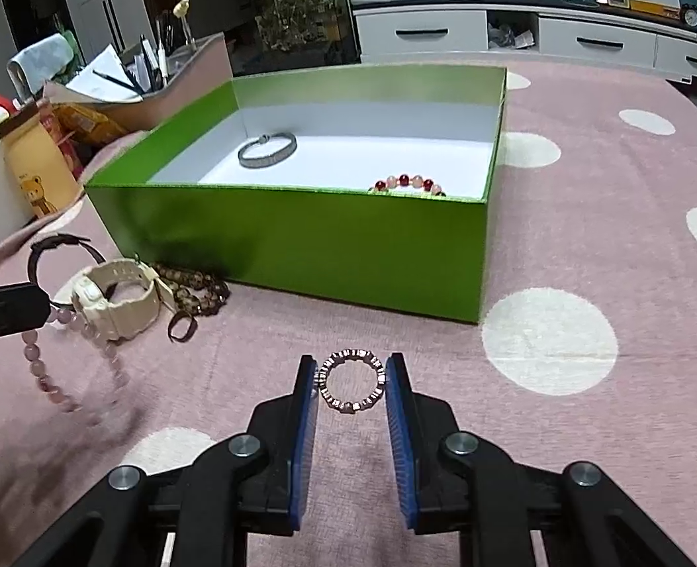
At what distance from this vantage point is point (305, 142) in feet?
1.259

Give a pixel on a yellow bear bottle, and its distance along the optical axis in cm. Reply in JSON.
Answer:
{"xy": [36, 165], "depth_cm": 36.0}

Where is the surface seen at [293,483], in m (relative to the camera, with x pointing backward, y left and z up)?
(-0.075, 0.011, -0.041)

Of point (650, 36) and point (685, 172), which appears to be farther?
point (650, 36)

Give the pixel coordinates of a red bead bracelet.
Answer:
(408, 181)

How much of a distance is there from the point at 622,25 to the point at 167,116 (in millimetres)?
1892

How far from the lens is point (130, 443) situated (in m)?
0.180

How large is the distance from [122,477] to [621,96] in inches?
22.63

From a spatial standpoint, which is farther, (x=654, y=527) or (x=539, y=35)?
(x=539, y=35)

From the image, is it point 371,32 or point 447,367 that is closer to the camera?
point 447,367

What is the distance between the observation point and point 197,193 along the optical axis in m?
0.205

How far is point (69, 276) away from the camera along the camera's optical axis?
300 mm

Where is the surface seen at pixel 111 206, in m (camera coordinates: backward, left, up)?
(-0.251, 0.169, 0.052)

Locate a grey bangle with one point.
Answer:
(266, 150)

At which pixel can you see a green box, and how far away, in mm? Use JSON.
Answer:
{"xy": [294, 244], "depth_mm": 207}

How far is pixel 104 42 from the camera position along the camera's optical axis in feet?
7.217

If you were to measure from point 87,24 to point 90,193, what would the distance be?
10.310 ft

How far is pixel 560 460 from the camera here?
0.467 feet

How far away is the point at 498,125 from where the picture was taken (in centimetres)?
19.9

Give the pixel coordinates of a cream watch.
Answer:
(119, 301)

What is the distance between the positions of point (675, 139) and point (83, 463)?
1.846 ft

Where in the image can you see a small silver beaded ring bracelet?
(351, 381)

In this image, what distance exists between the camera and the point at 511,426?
15.9 cm
